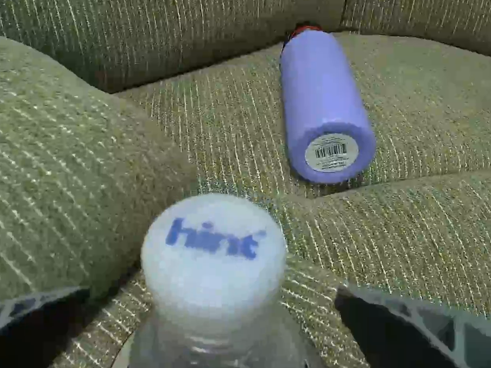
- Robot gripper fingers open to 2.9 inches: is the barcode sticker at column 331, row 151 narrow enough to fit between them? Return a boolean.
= True
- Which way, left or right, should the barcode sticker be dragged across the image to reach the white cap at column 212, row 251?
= left
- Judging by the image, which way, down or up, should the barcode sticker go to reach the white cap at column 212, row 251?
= down
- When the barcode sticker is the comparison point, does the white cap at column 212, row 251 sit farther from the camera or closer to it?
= closer
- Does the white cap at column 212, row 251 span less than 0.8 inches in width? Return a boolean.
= False
